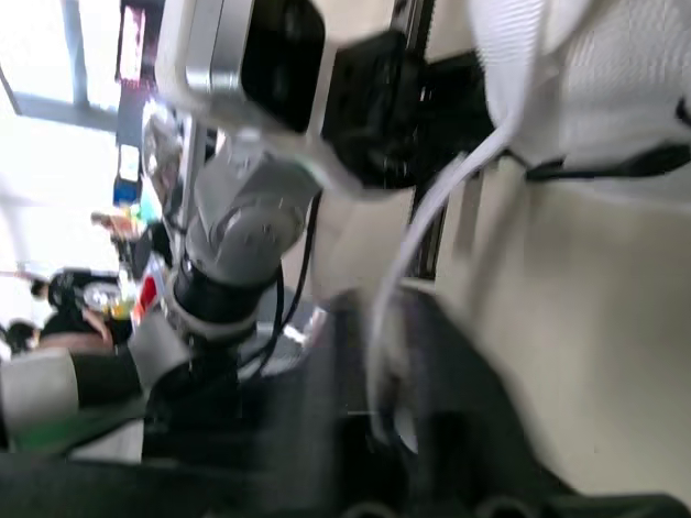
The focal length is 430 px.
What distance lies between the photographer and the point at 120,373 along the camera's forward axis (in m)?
0.296

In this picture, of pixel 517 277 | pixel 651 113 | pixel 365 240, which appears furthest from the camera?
pixel 365 240

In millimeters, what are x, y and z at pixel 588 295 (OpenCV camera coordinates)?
(89, 13, 154)

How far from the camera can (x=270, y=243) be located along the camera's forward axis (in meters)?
0.247

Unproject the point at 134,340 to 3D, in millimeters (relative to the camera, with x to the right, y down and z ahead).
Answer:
(-155, 60, 312)

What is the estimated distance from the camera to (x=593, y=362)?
150mm

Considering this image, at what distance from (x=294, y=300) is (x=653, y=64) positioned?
0.296 meters

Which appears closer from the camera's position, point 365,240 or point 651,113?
point 651,113

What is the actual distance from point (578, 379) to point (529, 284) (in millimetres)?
42

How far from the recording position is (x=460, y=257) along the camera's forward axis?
0.701 ft

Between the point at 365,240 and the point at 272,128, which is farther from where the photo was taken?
the point at 365,240

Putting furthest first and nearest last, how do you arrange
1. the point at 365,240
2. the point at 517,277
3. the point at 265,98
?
1. the point at 365,240
2. the point at 517,277
3. the point at 265,98

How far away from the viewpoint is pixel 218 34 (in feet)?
0.373

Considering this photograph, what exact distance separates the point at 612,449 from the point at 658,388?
0.088ft

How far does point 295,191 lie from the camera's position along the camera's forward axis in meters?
0.230

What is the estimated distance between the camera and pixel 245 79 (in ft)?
0.385

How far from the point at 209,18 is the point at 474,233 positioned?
0.146 metres

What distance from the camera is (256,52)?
11.9 centimetres

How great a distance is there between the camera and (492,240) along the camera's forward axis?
19.7cm

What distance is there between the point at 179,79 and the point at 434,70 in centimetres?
8.8

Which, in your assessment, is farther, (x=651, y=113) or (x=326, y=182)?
(x=326, y=182)

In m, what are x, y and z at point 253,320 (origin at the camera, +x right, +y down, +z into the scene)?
(-0.067, 0.045, 0.311)

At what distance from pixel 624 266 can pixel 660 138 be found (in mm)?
63
